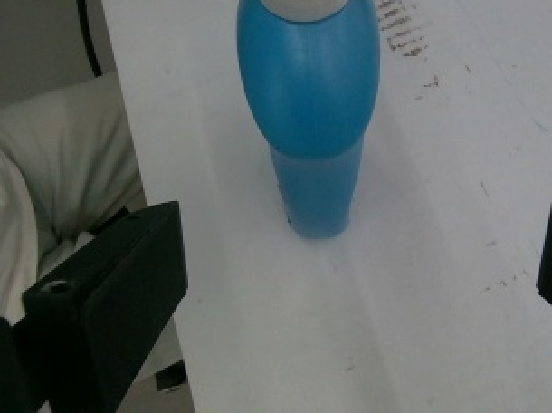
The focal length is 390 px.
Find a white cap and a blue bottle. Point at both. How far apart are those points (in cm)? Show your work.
White cap: at (303, 0), depth ≈ 11.8 cm
Blue bottle: at (308, 28), depth ≈ 12.6 cm
Offset in the image plane ≈ 0.5 cm
Depth offset = 12.6 - 11.8 = 0.8 cm
Total distance = sqrt(offset in the image plane^2 + depth offset^2) = sqrt(0.5^2 + 0.8^2) = 0.9 cm
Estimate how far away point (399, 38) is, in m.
0.336
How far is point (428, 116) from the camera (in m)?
0.312
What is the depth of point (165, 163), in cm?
30.1
